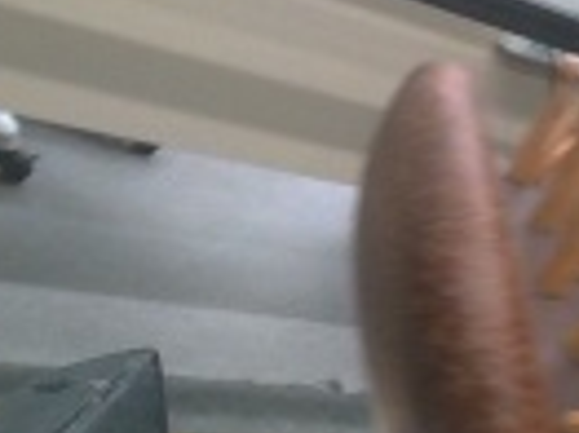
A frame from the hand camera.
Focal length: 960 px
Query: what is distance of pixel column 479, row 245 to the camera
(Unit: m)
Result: approx. 0.070 metres
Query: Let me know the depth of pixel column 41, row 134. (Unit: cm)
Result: approx. 205.4 centimetres
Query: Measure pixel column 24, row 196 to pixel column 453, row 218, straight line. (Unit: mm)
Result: approx. 1808 millimetres
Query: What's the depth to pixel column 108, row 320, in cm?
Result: approx. 155.4 centimetres
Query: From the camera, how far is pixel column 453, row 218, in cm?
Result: approx. 7.3 centimetres
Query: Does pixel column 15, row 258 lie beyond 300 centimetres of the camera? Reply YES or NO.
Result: NO
